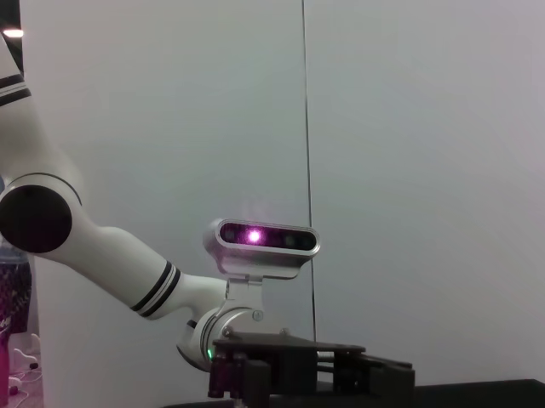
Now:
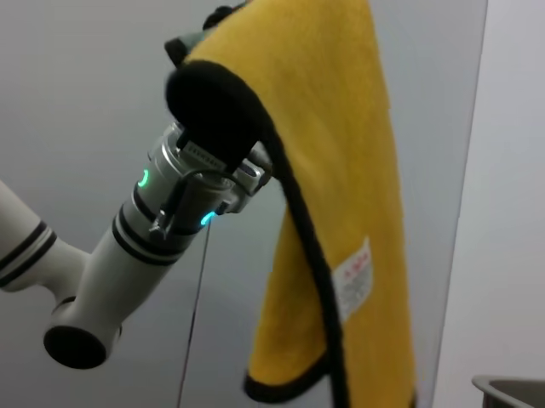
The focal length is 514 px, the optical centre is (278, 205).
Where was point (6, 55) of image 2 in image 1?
[111, 108]
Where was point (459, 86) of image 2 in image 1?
[533, 27]
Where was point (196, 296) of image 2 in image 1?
[310, 281]
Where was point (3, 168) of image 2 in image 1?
[131, 203]
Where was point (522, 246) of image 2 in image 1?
out of view
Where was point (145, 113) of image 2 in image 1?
[234, 130]
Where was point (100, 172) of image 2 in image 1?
[207, 190]
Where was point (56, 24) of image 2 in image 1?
[145, 70]
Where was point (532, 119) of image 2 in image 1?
out of view
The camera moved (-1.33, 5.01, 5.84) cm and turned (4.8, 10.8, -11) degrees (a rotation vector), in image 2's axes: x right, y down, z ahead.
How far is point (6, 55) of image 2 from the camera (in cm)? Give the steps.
Same point in image 1: (111, 108)
Lens distortion: small
With the camera's turn undone = (111, 108) rotated by (-4.8, -10.8, 11) degrees = (19, 104)
Shift in y = 104 − 55 = 49 px
Pixels from centre = 104 − 205 = -101 px
Depth = (focal length × move down − pixels from centre × move ahead) ÷ shift = (514 × 5.01 − (-101) × 5.84) ÷ 49 = (2575.14 − (-589.84)) ÷ 49 = 3164.98 ÷ 49 = 64.6 cm
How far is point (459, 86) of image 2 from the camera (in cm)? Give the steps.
Same point in image 1: (533, 27)
Lens distortion: small
With the camera's turn undone = (533, 27) rotated by (-4.8, -10.8, 11) degrees = (440, 123)
Shift in y = 123 − 86 = 37 px
Pixels from centre = 123 − 205 = -82 px
Depth = (focal length × move down − pixels from centre × move ahead) ÷ shift = (514 × 5.01 − (-82) × 5.84) ÷ 37 = (2575.14 − (-478.88)) ÷ 37 = 3054.02 ÷ 37 = 82.5 cm
